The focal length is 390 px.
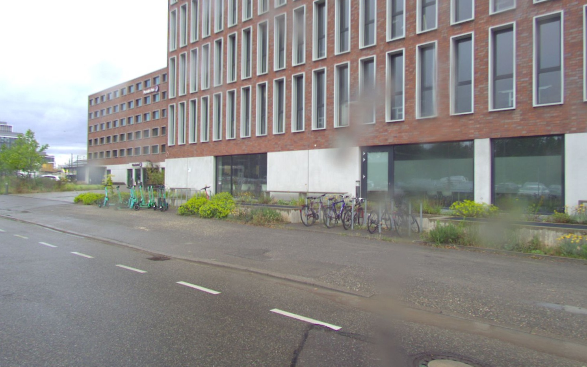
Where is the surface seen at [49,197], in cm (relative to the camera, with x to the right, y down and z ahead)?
(-2288, 123, 3607)

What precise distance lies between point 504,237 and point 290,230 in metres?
6.51

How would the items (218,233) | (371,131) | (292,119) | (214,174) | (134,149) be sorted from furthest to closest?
(134,149), (214,174), (292,119), (371,131), (218,233)

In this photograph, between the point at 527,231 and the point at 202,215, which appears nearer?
the point at 527,231

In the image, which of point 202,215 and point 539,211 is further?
point 202,215

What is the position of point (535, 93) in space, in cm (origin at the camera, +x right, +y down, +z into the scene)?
(814, -294, 1343)

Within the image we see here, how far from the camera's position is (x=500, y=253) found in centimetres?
925

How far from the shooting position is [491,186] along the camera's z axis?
14228 mm

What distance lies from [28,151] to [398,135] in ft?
128

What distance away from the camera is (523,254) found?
9068 mm

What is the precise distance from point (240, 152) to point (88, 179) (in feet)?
194

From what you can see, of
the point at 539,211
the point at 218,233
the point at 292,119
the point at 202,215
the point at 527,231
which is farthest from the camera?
the point at 292,119

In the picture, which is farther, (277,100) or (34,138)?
(34,138)

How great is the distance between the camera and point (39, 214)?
20675mm

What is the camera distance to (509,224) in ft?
32.8

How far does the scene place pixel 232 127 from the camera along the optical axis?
24.3m

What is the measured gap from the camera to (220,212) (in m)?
15.6

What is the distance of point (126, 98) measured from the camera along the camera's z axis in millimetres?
76999

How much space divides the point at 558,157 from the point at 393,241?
6.46 metres

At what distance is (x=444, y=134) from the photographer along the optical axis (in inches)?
601

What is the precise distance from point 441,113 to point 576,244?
7.68 m

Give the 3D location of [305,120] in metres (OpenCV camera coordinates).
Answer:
(0.60, -3.14, 19.88)

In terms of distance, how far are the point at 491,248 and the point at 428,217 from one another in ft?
11.2
